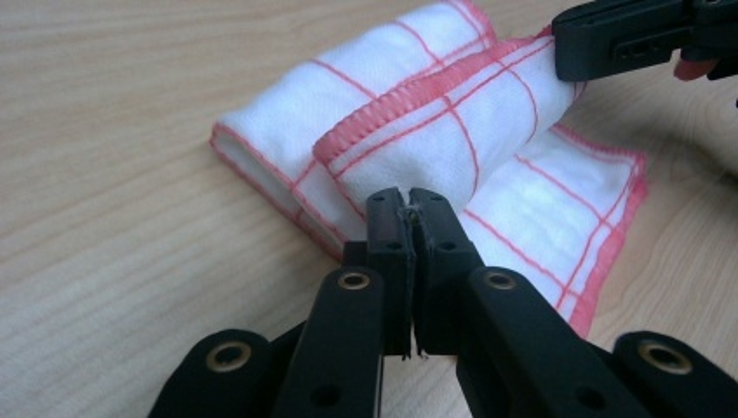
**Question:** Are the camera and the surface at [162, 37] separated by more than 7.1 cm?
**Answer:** Yep.

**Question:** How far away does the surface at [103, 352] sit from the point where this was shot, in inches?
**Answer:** Roughly 3.8 in.

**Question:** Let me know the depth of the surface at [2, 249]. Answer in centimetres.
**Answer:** Roughly 10.4 cm.

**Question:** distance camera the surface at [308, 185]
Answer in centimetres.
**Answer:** Roughly 12.1 cm.

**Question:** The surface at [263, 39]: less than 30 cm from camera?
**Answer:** Yep.

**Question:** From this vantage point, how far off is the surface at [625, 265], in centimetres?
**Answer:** Roughly 15.6 cm.

